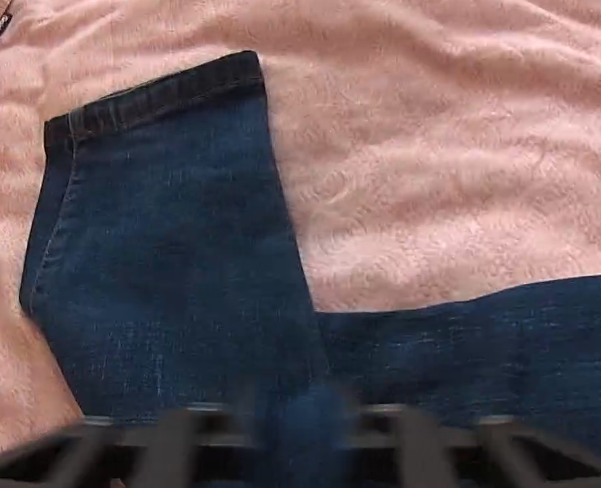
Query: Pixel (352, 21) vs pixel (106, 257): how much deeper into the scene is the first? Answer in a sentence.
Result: Relative to the camera, pixel (352, 21) is deeper than pixel (106, 257) by 4.6 cm.
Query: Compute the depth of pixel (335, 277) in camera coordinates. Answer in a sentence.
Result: In this image, the depth of pixel (335, 277) is roughly 19.3 cm.
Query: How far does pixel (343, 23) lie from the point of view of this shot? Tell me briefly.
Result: The camera is separated from pixel (343, 23) by 25.9 cm.
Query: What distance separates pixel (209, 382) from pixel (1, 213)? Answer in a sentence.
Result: Pixel (1, 213) lies at a distance from pixel (209, 382) of about 18.5 cm.
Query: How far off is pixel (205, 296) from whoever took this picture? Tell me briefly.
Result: The image puts pixel (205, 296) at a depth of 19.2 cm.
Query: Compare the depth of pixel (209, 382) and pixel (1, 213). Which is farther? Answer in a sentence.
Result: Depth comparison of pixel (209, 382) and pixel (1, 213): the farther is pixel (1, 213).
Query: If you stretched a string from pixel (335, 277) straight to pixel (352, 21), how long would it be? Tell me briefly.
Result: The straight-line distance between pixel (335, 277) and pixel (352, 21) is 15.1 cm.
